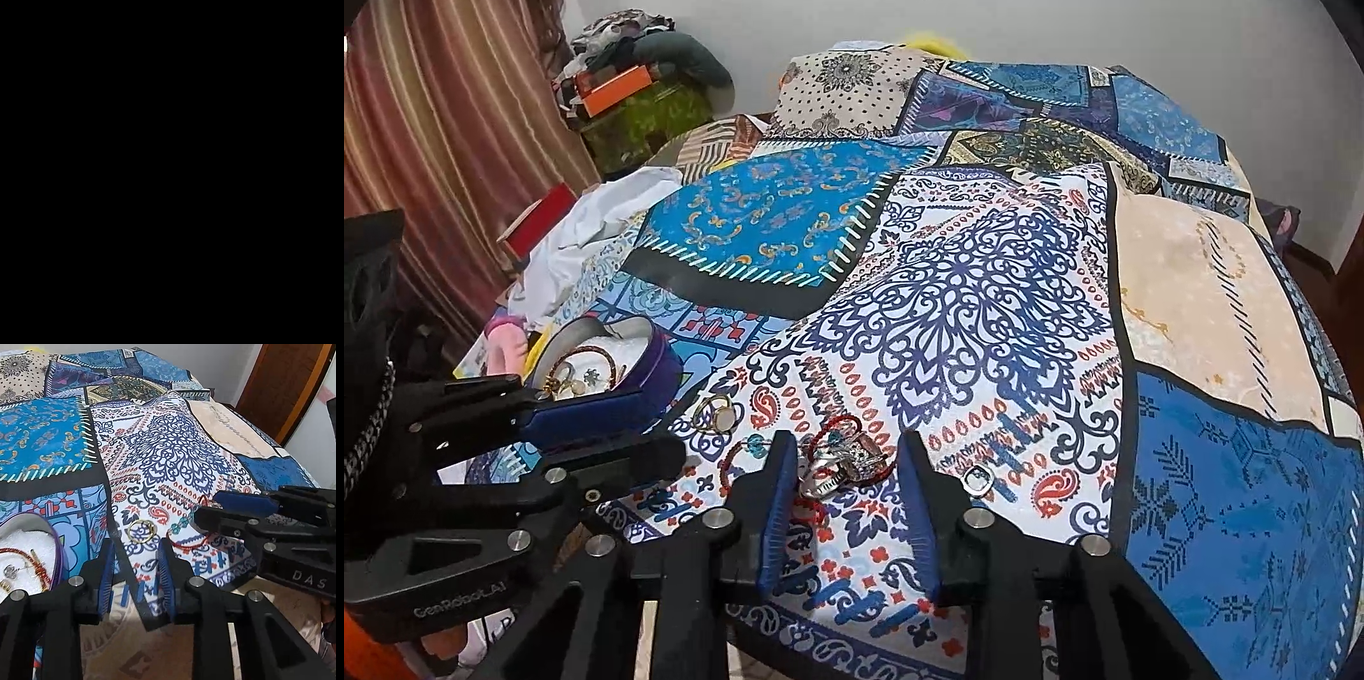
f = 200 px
Q: Which lies at a shorter distance from the camera: the heart-shaped box at 8,564 or the bedspread at 169,448?
(A) the heart-shaped box (B) the bedspread
A: A
Q: Between point 140,384 and point 183,632, what's closest to the camera?
(A) point 183,632 (B) point 140,384
A: A
Q: distance camera point 277,469
(A) 0.27 metres (B) 0.47 metres
A: A
Q: From the camera's point of view, which is nearer: point 68,408 or point 11,517?
(A) point 68,408 (B) point 11,517
A: B
Q: Depth to point 231,474, please.
(A) 0.21 metres (B) 0.41 metres (C) 0.81 metres
A: A
Q: Tell me the distance from the viewpoint to point 280,417.
(A) 0.79 metres (B) 1.48 metres
A: B
